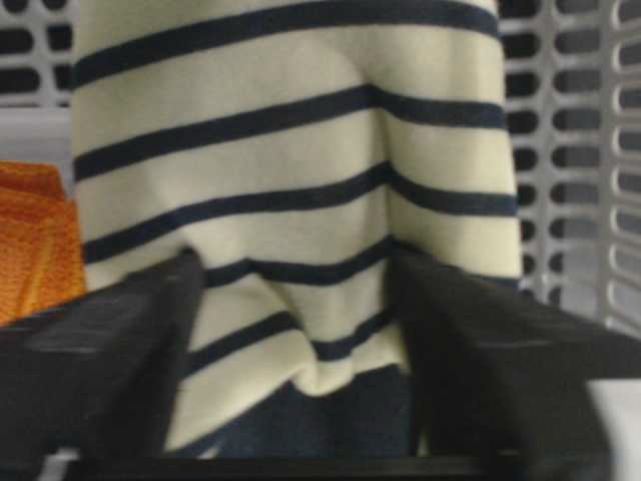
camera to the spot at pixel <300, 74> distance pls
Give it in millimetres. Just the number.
139
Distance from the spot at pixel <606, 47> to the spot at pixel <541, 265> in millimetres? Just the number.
93
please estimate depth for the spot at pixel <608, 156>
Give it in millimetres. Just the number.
253
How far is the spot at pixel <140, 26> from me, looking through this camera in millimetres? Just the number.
139
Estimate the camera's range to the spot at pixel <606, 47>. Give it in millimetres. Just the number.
240
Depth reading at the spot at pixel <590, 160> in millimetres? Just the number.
258
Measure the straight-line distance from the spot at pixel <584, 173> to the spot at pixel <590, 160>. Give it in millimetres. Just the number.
6
